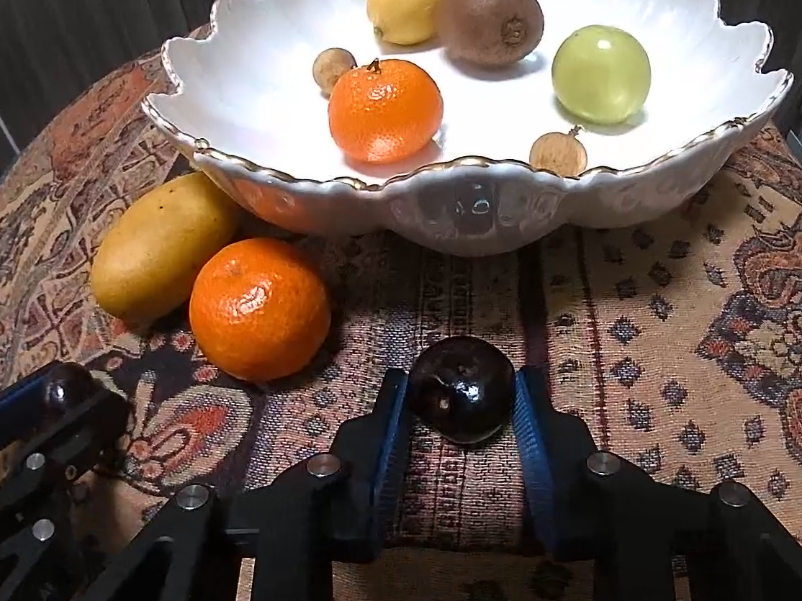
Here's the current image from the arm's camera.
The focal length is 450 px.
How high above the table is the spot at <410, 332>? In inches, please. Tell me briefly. The spot at <410, 332> is 0.0 inches above the table.
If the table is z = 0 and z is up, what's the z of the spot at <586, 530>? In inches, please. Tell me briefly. Relative to the table, the height of the spot at <586, 530> is 1.7 inches.
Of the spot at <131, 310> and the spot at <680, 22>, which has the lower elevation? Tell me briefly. The one that's lower is the spot at <131, 310>.
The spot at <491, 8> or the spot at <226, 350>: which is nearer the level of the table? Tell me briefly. Of the spot at <491, 8> and the spot at <226, 350>, the spot at <226, 350> is lower.
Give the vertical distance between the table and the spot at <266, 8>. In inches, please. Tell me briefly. Measured up from the table, the spot at <266, 8> is at 2.1 inches.
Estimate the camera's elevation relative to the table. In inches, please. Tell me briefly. The camera is 4.8 inches above the table.
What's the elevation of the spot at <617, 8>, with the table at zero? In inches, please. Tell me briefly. The spot at <617, 8> is 1.4 inches above the table.
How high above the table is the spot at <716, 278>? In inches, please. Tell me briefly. Relative to the table, the height of the spot at <716, 278> is 0.0 inches.
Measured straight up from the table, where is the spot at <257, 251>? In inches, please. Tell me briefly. Measured up from the table, the spot at <257, 251> is at 1.3 inches.
